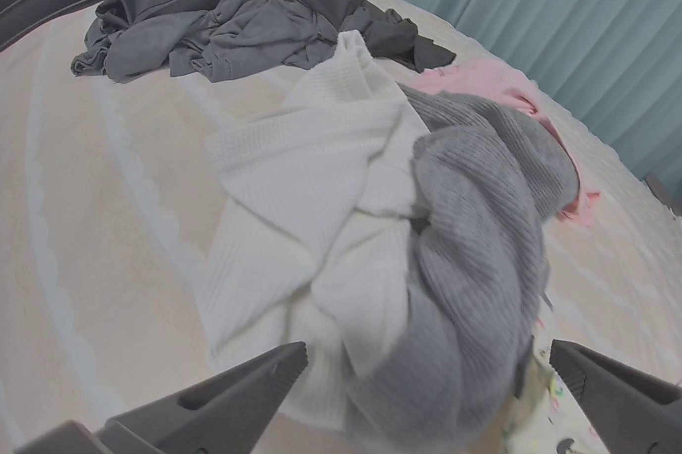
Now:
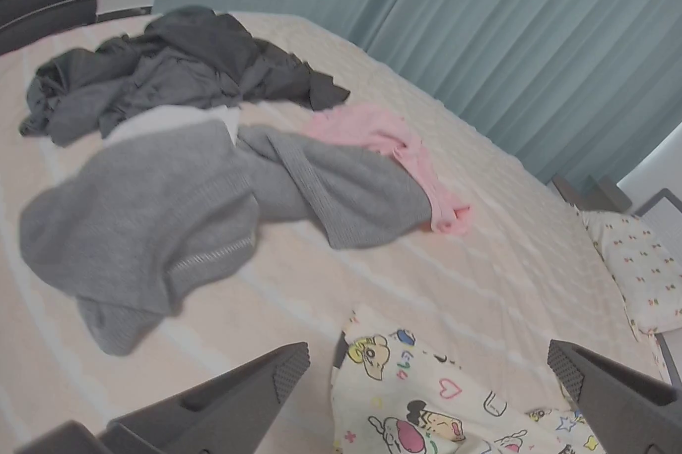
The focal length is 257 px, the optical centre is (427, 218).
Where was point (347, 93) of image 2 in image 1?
[452, 55]
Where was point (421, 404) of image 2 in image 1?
[570, 442]
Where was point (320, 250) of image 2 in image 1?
hidden
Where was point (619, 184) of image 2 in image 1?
out of view
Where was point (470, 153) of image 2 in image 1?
[574, 138]
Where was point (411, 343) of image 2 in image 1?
hidden
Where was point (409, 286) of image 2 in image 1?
[551, 285]
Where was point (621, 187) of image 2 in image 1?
out of view
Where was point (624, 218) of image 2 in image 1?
out of view
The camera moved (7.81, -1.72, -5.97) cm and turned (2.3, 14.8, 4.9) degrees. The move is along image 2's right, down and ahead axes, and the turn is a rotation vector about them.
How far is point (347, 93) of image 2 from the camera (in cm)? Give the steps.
In image 1: (452, 55)
Lens distortion: too large to triangulate
Depth by eye ≈ 48.4 cm
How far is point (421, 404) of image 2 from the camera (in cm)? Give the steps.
In image 1: (570, 442)
Lens distortion: too large to triangulate
Depth by eye ≈ 19.6 cm
